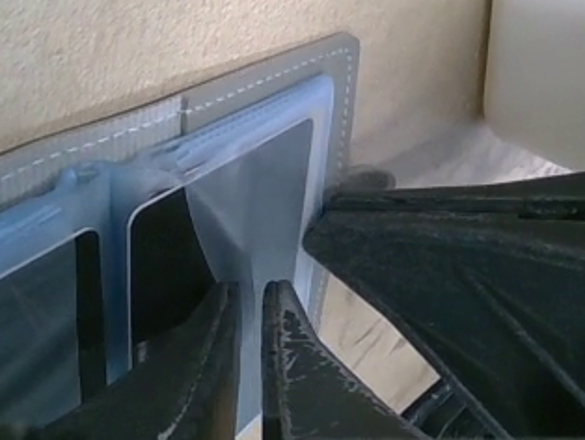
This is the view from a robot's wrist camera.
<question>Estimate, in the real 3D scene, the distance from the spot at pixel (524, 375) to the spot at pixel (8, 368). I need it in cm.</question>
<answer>11.3</answer>
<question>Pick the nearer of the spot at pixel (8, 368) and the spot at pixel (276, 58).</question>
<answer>spot at pixel (8, 368)</answer>
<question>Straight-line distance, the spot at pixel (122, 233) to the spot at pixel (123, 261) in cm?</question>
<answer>0.6</answer>
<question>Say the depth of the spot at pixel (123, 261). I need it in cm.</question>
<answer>14.0</answer>
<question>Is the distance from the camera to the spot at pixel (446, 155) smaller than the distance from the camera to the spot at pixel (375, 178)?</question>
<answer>No</answer>
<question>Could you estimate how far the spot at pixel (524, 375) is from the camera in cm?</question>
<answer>17.2</answer>
